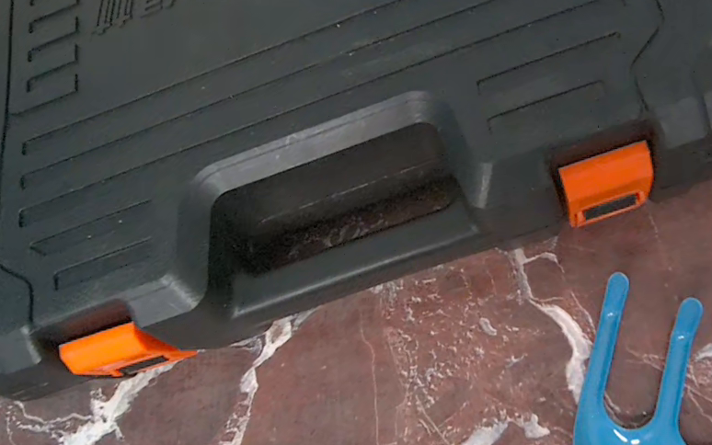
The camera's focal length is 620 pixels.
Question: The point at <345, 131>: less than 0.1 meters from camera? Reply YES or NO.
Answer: NO

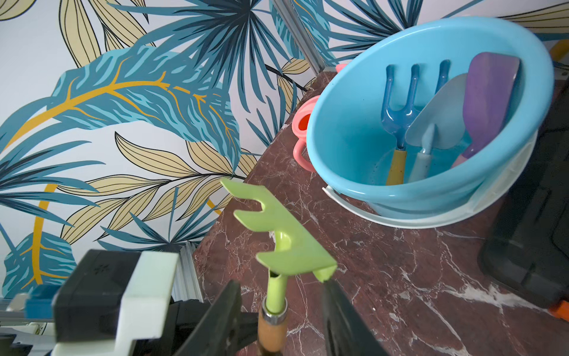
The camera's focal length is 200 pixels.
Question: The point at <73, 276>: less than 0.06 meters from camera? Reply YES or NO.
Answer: NO

